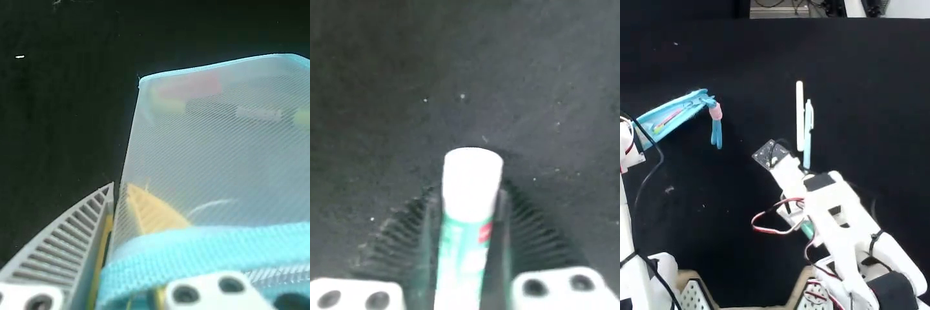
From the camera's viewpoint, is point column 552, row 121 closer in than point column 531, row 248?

no

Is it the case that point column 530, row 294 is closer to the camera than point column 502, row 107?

yes

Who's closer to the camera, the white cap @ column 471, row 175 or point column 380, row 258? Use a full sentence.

Of the white cap @ column 471, row 175 and point column 380, row 258, the shallower in depth is point column 380, row 258.

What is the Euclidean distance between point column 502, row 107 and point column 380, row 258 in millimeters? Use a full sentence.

From point column 502, row 107 to point column 380, row 258 it is 69 millimetres.

